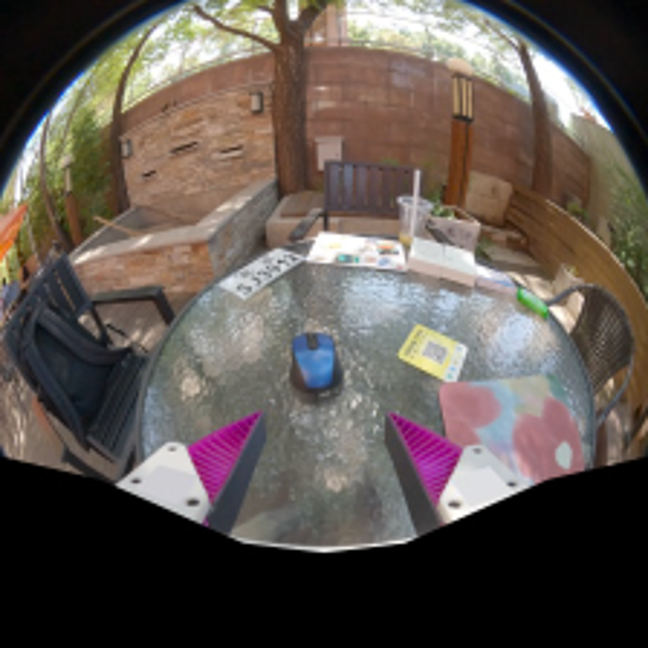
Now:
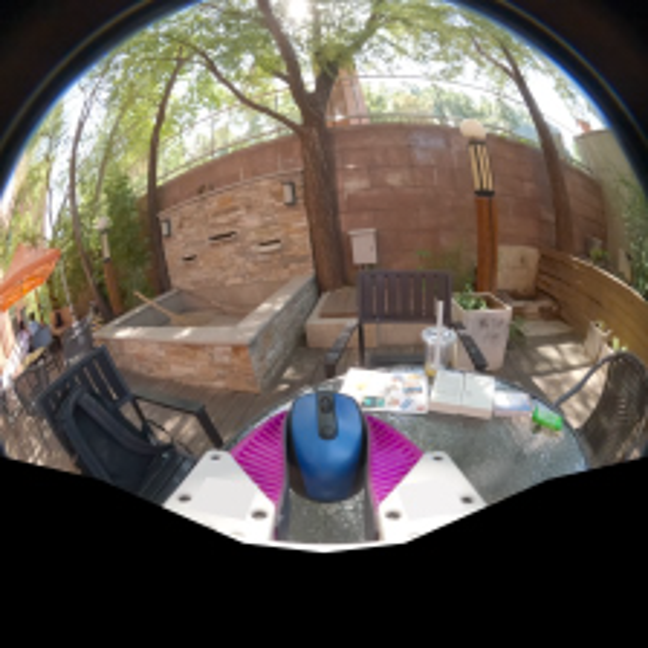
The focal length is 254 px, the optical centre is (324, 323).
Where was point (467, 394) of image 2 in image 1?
[448, 259]
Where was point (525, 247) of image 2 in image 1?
[498, 179]
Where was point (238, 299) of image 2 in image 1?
[197, 207]
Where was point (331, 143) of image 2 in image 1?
[306, 59]
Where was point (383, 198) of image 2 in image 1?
[354, 110]
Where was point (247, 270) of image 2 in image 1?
[207, 178]
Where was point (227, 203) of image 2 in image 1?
[190, 116]
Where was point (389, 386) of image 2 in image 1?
[363, 247]
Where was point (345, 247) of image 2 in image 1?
[310, 153]
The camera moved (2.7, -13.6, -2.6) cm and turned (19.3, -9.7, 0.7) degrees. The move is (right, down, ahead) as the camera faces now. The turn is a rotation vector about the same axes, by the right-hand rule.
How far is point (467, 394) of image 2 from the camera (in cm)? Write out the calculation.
In image 1: (448, 259)
Lens distortion: too large to triangulate
Depth ≈ 47.6 cm
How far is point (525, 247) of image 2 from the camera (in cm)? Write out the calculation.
In image 1: (498, 179)
Lens distortion: too large to triangulate
Depth ≈ 250.8 cm
